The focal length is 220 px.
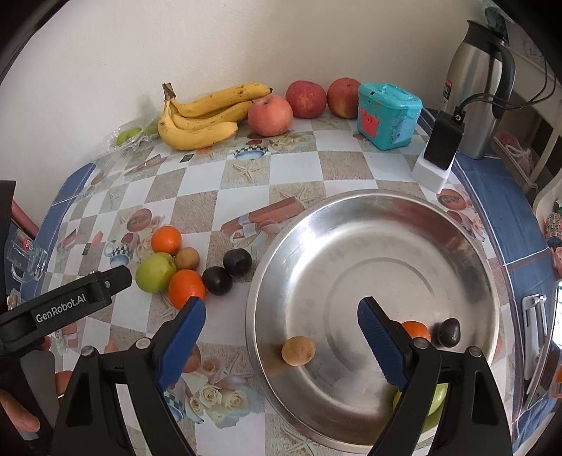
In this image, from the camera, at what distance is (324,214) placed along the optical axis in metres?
0.194

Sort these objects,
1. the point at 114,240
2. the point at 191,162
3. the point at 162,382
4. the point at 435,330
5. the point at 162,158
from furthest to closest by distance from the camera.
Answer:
the point at 162,158
the point at 191,162
the point at 114,240
the point at 435,330
the point at 162,382

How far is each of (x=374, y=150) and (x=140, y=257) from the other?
0.353m

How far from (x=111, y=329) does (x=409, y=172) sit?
436mm

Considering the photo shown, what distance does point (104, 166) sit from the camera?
15.67 inches

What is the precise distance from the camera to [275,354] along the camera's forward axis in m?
0.149

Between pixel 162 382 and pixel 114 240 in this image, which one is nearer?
pixel 162 382

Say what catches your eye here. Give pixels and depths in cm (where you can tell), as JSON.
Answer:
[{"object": "teal box", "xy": [388, 116], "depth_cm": 21.9}, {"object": "dark fruit", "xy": [449, 332], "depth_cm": 13.0}, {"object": "steel bowl", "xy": [351, 207], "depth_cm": 19.8}, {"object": "steel thermos", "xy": [481, 88]}, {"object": "black charger", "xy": [443, 144], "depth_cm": 17.9}, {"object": "brown fruit", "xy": [298, 351], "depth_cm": 14.5}]

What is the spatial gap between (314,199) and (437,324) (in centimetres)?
18.6

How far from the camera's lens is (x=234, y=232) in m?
0.229

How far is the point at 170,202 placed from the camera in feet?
0.882

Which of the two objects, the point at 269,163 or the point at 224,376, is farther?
the point at 269,163

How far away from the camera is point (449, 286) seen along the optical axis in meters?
0.163

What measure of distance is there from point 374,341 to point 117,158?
0.606m

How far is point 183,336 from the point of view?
0.274ft

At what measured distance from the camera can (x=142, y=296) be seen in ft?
0.672

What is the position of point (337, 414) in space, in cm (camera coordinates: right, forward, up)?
(4.4, 12.3, -13.5)

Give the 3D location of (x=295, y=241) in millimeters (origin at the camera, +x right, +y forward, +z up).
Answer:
(13, 188, -1)
